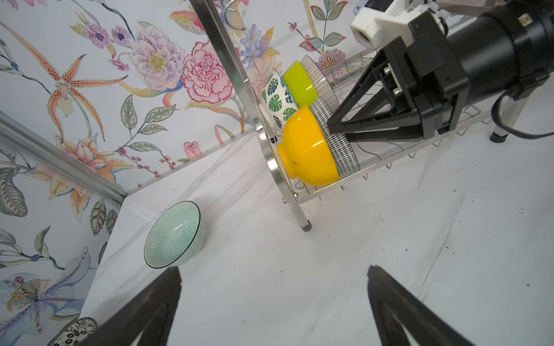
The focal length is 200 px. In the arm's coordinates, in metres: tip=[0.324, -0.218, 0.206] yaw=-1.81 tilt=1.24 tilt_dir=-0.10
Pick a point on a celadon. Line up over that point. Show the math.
Celadon: at (173, 235)
Spot straight below the gripper: (333, 327)
Error right in the picture ~ -0.277 m
Error up in the picture ~ 0.145 m
Picture right, in the arm's axes = (cos(yaw), sin(yaw)) = (cos(-1.81), sin(-1.81)) = (-0.237, -0.972)
Picture up, in the arm's axes = (-sin(yaw), cos(yaw)) = (0.972, -0.237)
Move = error right * picture right + error up * picture up = -0.277 * (-0.237, -0.972) + 0.145 * (0.972, -0.237) = (0.207, 0.235) m
Target = tip + move = (0.324, -0.218) + (0.207, 0.235) = (0.531, 0.017) m
Distance to move = sqrt(0.207**2 + 0.235**2) = 0.313 m
Lined up already (within 0.02 m)? 0.313 >= 0.02, so no
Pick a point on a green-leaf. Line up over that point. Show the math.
Green-leaf: at (274, 99)
Spot straight below the gripper: (333, 327)
Error right in the picture ~ -0.017 m
Error up in the picture ~ 0.268 m
Picture right, in the arm's axes = (cos(yaw), sin(yaw)) = (cos(-1.81), sin(-1.81)) = (-0.237, -0.972)
Picture up, in the arm's axes = (-sin(yaw), cos(yaw)) = (0.972, -0.237)
Move = error right * picture right + error up * picture up = -0.017 * (-0.237, -0.972) + 0.268 * (0.972, -0.237) = (0.265, -0.047) m
Target = tip + move = (0.324, -0.218) + (0.265, -0.047) = (0.589, -0.265) m
Distance to move = sqrt(0.265**2 + (-0.047)**2) = 0.269 m
Lined up already (within 0.02 m)? 0.269 >= 0.02, so no
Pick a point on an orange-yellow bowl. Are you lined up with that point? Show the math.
Orange-yellow bowl: at (305, 149)
Spot straight below the gripper: (333, 327)
Error right in the picture ~ 0.019 m, after correcting for the viewing angle (in raw pixels, the point is left of the landing spot)
Error up in the picture ~ 0.148 m
Picture right, in the arm's axes = (cos(yaw), sin(yaw)) = (cos(-1.81), sin(-1.81)) = (-0.237, -0.972)
Picture up, in the arm's axes = (-sin(yaw), cos(yaw)) = (0.972, -0.237)
Move = error right * picture right + error up * picture up = 0.019 * (-0.237, -0.972) + 0.148 * (0.972, -0.237) = (0.139, -0.054) m
Target = tip + move = (0.324, -0.218) + (0.139, -0.054) = (0.463, -0.272) m
Distance to move = sqrt(0.139**2 + (-0.054)**2) = 0.149 m
Lined up (within 0.02 m)? 0.149 >= 0.02, so no
